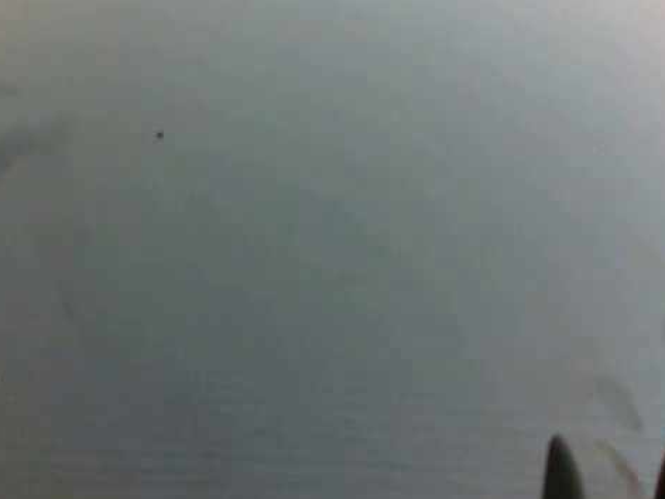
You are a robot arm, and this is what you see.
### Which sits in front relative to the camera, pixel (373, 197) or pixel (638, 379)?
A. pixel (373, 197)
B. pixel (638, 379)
B

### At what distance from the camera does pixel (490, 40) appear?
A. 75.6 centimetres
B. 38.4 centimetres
B

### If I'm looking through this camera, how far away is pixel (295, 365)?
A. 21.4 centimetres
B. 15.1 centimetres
A

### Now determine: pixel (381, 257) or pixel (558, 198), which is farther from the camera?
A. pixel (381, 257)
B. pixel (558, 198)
B

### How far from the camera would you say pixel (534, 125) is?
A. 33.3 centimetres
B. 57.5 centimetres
A

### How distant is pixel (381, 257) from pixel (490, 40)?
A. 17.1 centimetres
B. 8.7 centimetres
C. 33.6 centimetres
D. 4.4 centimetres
A

